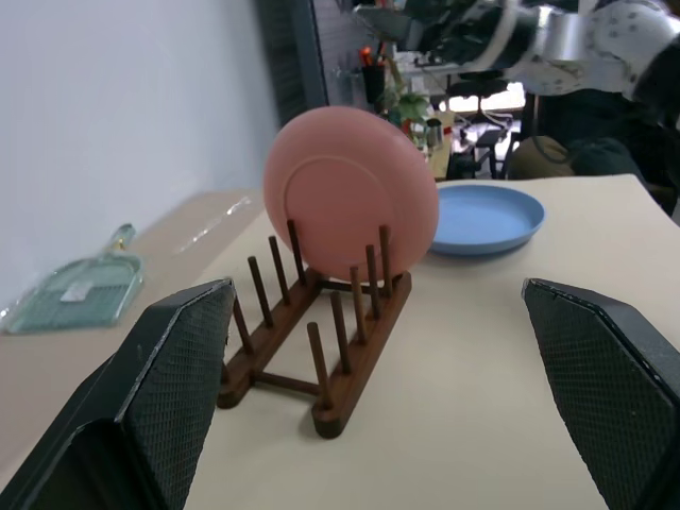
* **the spot at pixel (642, 362) z-depth:** 6 cm
* **the spot at pixel (364, 387) z-depth:** 34 cm
* **the spot at pixel (165, 223) z-depth:** 73 cm
* **the spot at pixel (367, 242) z-depth:** 41 cm
* **the spot at pixel (634, 79) z-depth:** 34 cm
